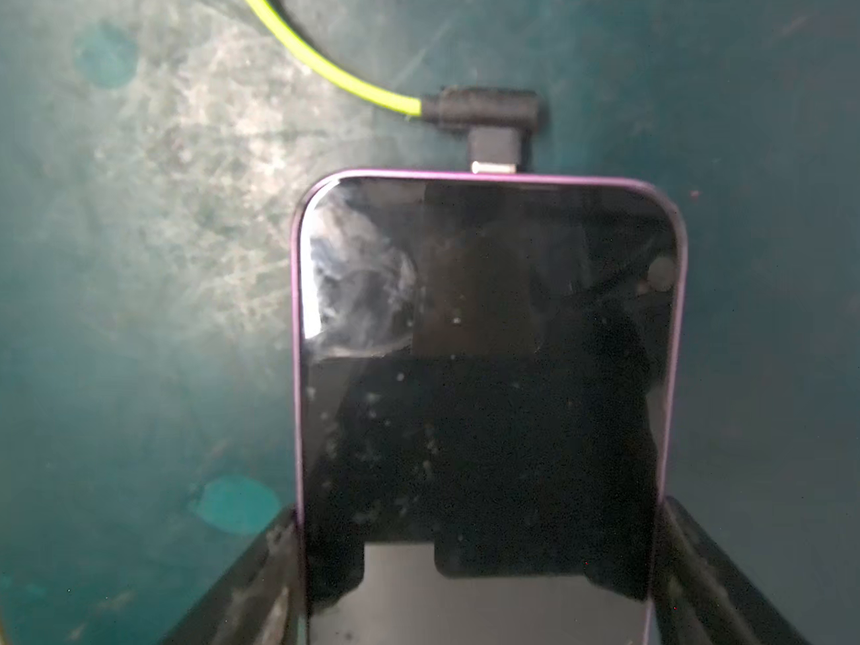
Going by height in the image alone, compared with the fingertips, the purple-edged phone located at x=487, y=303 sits higher.
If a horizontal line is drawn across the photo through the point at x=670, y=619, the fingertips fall above it.
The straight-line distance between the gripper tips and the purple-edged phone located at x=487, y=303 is 5 cm.
